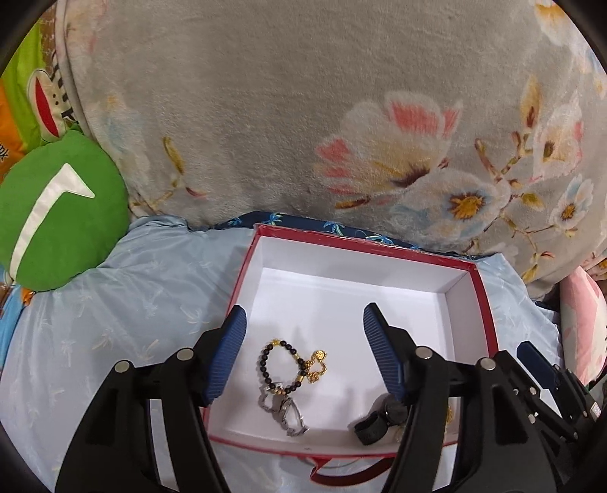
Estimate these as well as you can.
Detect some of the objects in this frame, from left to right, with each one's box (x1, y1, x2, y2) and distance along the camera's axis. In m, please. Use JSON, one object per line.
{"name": "white red box", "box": [205, 225, 498, 458], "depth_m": 0.336}
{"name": "black bead bracelet", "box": [259, 339, 308, 395], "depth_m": 0.233}
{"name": "silver bracelet", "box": [259, 386, 309, 437], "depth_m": 0.225}
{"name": "gold bracelet", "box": [305, 350, 327, 383], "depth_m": 0.255}
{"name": "black watch", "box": [354, 394, 408, 446], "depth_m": 0.211}

